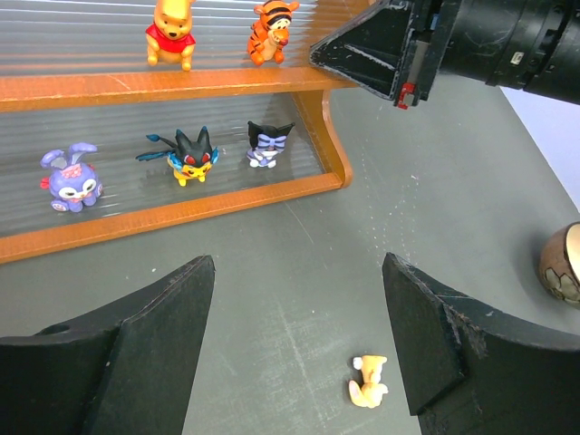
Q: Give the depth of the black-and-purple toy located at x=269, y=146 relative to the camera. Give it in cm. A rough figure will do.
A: It's roughly 37 centimeters from the lens.
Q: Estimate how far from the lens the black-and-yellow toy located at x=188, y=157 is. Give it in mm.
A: Somewhere near 323 millimeters.
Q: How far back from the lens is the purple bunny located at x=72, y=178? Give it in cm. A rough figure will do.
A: 28 centimeters or so.
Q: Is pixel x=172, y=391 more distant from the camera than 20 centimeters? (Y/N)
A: N
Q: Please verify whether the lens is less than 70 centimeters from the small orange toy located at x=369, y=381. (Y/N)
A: Y
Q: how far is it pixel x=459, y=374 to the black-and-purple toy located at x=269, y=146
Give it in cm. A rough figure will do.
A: That's roughly 32 centimeters.
